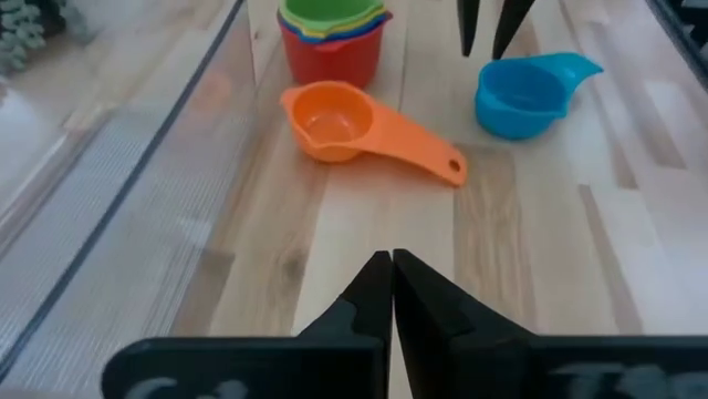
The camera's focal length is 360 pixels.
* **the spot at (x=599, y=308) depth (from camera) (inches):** 8
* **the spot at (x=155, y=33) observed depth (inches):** 14
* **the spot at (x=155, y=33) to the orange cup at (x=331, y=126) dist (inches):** 9
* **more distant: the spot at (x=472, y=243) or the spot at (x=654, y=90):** spot at (x=654, y=90)
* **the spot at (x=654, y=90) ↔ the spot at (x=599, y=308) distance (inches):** 9
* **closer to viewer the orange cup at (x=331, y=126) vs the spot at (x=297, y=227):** spot at (x=297, y=227)
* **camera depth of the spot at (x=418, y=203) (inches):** 9
